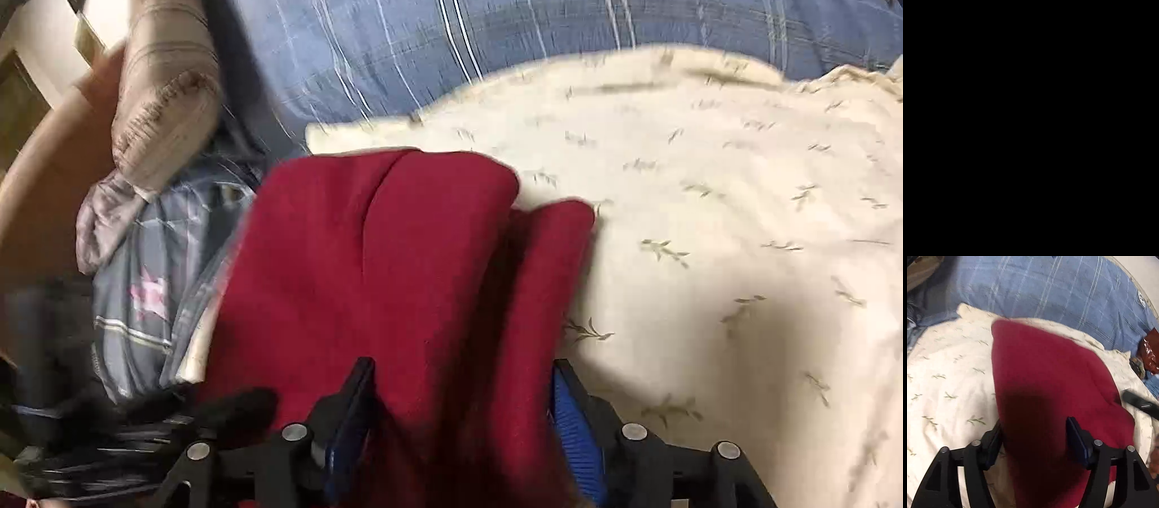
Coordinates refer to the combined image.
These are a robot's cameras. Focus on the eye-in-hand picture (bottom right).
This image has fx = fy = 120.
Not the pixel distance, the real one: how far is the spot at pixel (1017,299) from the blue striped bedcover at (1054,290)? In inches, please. 4.6 inches
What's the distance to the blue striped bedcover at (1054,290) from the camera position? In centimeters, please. 29.1 centimeters
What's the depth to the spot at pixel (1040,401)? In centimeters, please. 10.9 centimeters
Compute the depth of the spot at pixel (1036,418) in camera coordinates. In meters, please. 0.097 meters
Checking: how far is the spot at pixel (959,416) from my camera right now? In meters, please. 0.100 meters
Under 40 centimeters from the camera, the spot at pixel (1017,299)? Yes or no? yes
